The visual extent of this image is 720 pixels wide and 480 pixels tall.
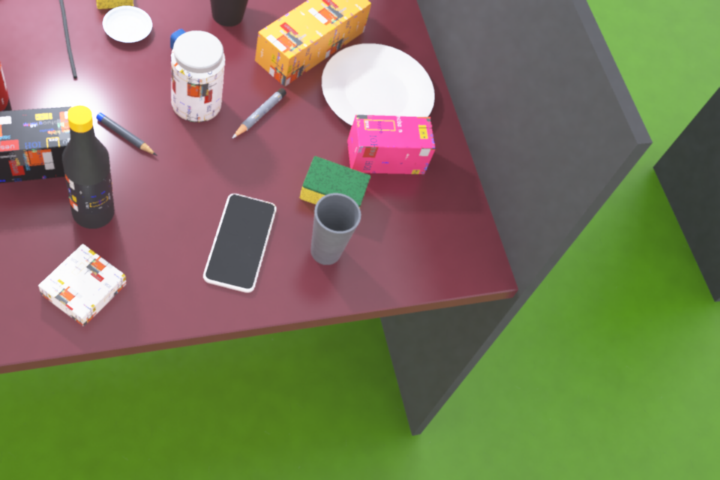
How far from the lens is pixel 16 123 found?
1.257 m

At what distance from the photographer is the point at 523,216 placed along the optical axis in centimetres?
132.0

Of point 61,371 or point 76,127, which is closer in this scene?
point 76,127

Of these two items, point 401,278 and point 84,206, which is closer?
point 84,206

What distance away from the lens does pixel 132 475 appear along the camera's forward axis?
181.6 cm

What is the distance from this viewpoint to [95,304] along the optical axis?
1.199 m

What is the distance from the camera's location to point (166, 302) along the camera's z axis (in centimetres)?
124.9

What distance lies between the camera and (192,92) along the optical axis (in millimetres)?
1340

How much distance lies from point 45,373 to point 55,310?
0.741 metres

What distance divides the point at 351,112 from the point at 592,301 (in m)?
1.035

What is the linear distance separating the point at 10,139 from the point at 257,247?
0.375 m

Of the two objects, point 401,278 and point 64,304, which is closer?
point 64,304

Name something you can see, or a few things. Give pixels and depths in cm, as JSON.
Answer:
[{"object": "bottle", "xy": [87, 172], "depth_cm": 116.3}, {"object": "marker", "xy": [261, 111], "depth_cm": 142.6}]

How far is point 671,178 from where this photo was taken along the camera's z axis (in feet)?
7.883

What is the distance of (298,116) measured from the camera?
1.452 meters

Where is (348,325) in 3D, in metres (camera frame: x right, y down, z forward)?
(-0.027, 0.200, 2.071)

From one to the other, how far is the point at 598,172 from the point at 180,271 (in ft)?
1.945

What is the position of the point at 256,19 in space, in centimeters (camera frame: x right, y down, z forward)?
(-17.8, -38.0, 153.8)
